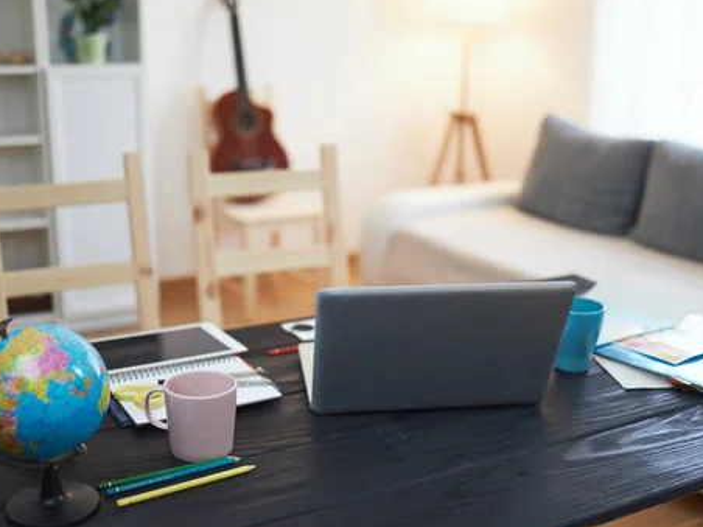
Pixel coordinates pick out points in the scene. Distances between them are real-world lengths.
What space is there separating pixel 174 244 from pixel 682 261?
84.1 inches

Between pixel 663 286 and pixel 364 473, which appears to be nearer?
pixel 364 473

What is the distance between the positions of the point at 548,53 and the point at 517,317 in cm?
299

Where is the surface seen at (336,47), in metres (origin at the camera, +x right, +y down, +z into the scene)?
(-0.07, -0.99, 4.08)

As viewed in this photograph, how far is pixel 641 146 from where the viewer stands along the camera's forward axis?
121 inches

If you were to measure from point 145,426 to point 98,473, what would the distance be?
0.11 meters

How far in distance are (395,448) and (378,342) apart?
14cm

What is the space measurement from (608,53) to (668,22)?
27 centimetres

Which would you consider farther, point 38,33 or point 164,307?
point 164,307

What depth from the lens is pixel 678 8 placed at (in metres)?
3.29

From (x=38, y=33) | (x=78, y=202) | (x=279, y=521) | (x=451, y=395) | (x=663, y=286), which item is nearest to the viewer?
(x=279, y=521)

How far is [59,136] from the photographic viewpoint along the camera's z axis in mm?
3156

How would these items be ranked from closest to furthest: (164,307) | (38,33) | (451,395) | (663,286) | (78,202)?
(451,395), (78,202), (663,286), (38,33), (164,307)

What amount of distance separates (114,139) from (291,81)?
103 centimetres

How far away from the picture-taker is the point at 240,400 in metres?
1.21

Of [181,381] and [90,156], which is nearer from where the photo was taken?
[181,381]

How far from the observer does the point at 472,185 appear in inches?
141

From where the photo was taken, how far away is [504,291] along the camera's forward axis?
1.14 metres

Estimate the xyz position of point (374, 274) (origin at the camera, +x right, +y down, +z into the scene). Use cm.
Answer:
(9, 4, 339)

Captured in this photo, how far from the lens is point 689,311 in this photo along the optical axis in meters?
2.36

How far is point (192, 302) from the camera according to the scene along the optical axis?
12.0 ft

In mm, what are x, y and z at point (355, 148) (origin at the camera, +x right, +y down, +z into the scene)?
(18, -549, 4253)

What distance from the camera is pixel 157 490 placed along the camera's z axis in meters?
1.00
